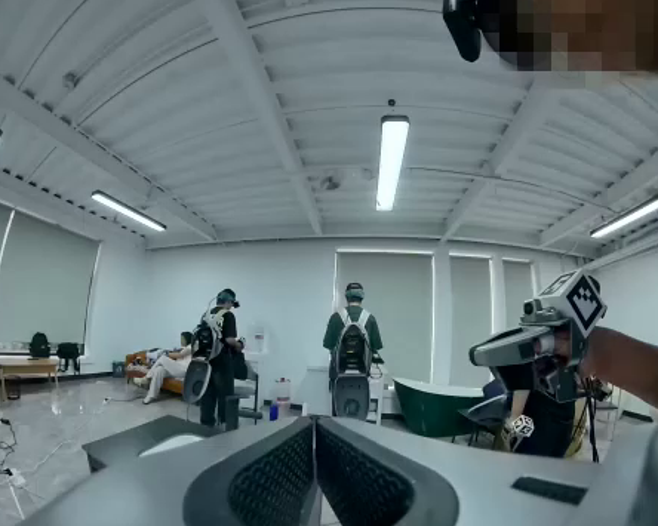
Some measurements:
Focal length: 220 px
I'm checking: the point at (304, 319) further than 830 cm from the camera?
no

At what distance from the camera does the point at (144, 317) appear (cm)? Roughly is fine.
The depth is 388 cm.

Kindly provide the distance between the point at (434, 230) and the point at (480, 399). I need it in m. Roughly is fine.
Approximately 2.53 m.

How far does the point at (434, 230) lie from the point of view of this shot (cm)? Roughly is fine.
About 343 cm.

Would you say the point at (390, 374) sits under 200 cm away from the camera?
no

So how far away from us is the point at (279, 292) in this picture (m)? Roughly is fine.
Depth: 3.65 m.

